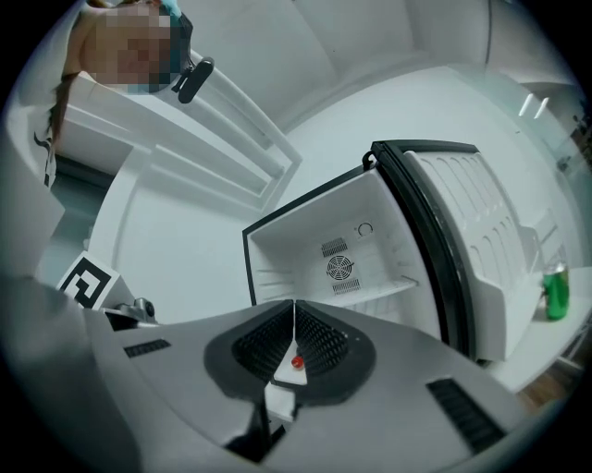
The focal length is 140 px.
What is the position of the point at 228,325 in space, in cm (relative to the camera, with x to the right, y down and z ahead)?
(-3.6, 4.9, 6.2)

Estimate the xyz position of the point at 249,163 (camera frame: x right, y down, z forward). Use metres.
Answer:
(-0.443, -0.655, 1.172)

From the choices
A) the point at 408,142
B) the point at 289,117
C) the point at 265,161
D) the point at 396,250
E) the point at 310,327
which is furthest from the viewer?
the point at 289,117

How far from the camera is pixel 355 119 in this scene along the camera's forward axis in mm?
882

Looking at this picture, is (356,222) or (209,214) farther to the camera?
(209,214)

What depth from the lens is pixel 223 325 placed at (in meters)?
0.06

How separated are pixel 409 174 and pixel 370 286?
33.7 cm

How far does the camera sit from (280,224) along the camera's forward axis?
1.221 ft

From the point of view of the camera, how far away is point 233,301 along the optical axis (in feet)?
2.28

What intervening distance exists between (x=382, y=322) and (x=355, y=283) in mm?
386

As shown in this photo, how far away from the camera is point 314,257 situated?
49.9 centimetres

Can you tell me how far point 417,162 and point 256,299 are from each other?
0.45 m

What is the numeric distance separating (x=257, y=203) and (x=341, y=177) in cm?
106.1

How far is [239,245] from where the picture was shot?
2.938ft

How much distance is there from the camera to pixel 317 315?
3.09 inches

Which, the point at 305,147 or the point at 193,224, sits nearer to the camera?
the point at 193,224

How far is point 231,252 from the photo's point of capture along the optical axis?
823 mm

